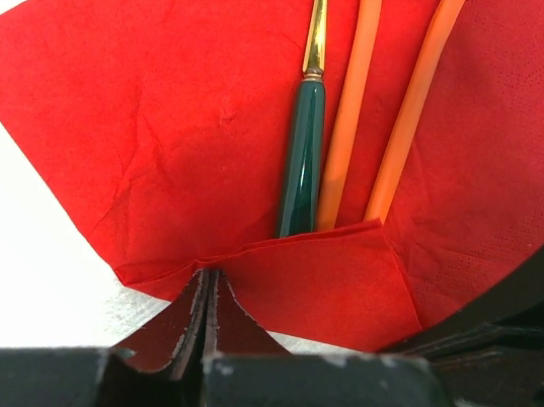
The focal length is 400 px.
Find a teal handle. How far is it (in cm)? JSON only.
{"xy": [297, 212], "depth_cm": 14.7}
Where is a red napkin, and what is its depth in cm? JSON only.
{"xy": [144, 96], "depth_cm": 14.2}
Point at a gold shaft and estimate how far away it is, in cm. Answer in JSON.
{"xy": [315, 48], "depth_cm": 14.0}
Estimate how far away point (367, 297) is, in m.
0.146
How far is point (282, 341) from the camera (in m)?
0.161
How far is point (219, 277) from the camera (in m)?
0.133
